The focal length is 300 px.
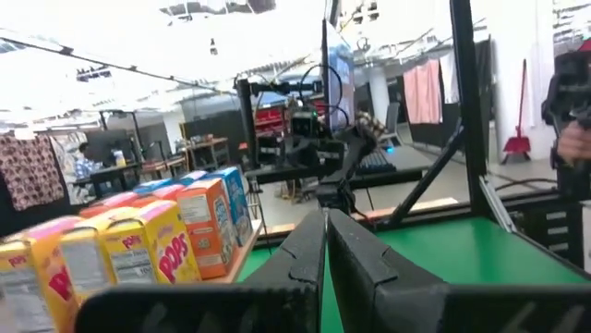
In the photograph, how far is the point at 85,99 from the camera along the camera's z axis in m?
4.718

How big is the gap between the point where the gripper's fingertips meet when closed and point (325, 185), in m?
0.721

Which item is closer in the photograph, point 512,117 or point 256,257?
point 256,257

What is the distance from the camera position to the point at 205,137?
5093 mm

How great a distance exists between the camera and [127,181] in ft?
13.971

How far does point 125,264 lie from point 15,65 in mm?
5548

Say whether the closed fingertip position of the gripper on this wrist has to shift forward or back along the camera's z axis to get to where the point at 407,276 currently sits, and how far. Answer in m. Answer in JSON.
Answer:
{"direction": "back", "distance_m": 0.049}

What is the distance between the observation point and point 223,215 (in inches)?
16.65

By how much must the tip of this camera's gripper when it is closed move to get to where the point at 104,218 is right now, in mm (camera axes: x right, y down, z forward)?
(-201, 29, 183)

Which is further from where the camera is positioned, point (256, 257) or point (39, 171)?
point (39, 171)

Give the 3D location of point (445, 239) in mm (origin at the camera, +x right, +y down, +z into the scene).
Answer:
(341, 161, 689)

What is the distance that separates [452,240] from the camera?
682 mm

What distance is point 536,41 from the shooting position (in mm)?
3775

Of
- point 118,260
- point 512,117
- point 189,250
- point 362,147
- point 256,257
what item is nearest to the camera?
point 118,260

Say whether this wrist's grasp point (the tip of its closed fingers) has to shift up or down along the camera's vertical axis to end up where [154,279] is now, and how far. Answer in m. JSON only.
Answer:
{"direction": "down", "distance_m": 0.079}

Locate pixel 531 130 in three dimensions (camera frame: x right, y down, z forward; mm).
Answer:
(3140, -520, 3986)

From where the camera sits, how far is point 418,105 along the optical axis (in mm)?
4802

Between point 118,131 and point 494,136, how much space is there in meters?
5.581

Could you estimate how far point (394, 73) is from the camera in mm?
4714

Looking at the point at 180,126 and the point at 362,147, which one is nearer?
the point at 362,147

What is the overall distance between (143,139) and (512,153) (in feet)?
18.686

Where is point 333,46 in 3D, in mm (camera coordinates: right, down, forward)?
(151, -520, 1264)

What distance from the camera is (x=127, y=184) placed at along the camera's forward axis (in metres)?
4.260

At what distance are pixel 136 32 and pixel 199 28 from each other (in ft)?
2.786

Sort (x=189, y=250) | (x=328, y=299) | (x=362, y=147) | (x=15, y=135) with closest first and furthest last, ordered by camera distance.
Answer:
(x=189, y=250) → (x=328, y=299) → (x=362, y=147) → (x=15, y=135)

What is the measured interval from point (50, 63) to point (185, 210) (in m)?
5.502

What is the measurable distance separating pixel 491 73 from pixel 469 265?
4.755m
